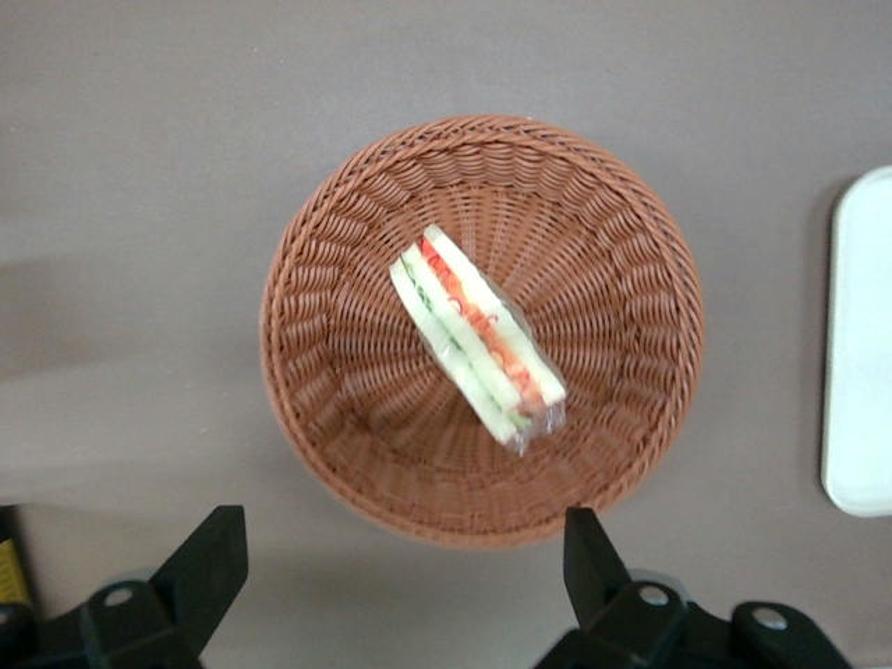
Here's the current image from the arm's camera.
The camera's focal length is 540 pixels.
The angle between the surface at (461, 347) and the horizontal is 33 degrees.
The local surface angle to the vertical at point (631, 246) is 25 degrees.
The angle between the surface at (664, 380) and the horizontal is 62 degrees.
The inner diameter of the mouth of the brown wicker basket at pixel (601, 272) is 274 millimetres.
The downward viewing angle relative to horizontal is 78 degrees.
